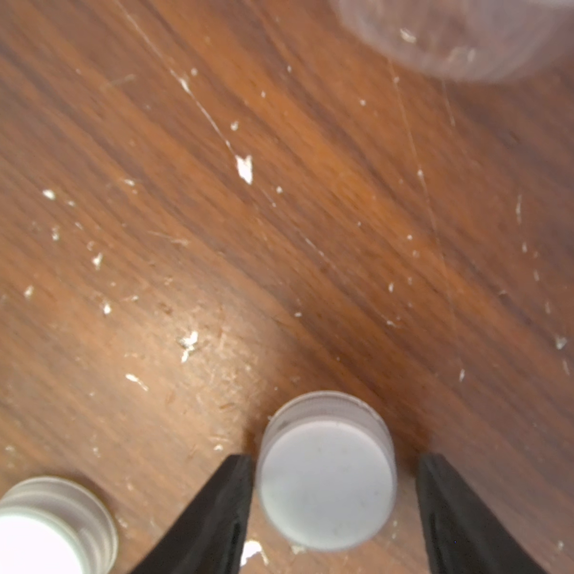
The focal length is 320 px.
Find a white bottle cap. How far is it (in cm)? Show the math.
Position in the image: (325, 465)
Edge pixels: (257, 471), (395, 471)
Apparent size = 395 - 257 = 138 px
Real size ≈ 3.7 cm
Depth = focal length * real size / apparent size = 320 * 3.7 / 138 = 8.6 cm
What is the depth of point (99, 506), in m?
0.104
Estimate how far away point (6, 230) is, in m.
0.093
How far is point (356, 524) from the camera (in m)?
0.088
